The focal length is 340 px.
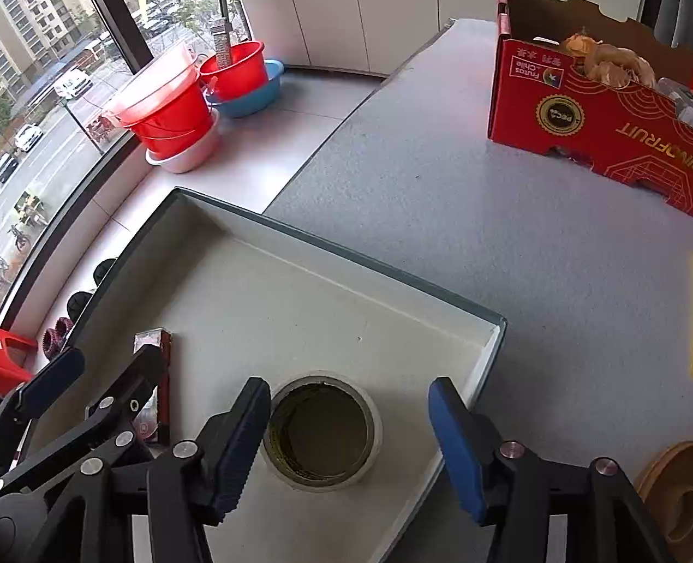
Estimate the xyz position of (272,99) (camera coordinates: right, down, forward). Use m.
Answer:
(-0.308, -0.761, 1.229)

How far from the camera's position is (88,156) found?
3.262 feet

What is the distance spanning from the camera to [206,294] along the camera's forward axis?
0.187 metres

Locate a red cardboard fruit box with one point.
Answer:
[629,115]

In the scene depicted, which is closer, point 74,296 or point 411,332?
point 411,332

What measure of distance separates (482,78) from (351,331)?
27.6 centimetres

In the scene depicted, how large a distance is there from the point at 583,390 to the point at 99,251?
4.644 feet

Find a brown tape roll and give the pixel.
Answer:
(679, 492)

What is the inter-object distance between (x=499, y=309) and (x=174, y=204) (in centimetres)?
20.1

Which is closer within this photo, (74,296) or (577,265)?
(577,265)

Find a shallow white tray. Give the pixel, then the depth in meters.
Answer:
(324, 246), 0.154 meters

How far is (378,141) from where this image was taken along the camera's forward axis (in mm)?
233

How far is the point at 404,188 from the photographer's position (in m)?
0.208

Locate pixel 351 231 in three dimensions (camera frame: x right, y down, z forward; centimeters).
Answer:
(0.3, -3.0, 19.9)

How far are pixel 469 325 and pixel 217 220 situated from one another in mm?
154

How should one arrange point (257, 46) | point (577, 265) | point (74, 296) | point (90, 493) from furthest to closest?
point (257, 46) → point (74, 296) → point (577, 265) → point (90, 493)

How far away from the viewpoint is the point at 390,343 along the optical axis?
6.27 inches

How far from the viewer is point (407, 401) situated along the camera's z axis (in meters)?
0.145

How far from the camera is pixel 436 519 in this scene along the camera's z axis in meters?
0.119

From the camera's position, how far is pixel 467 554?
10.8cm
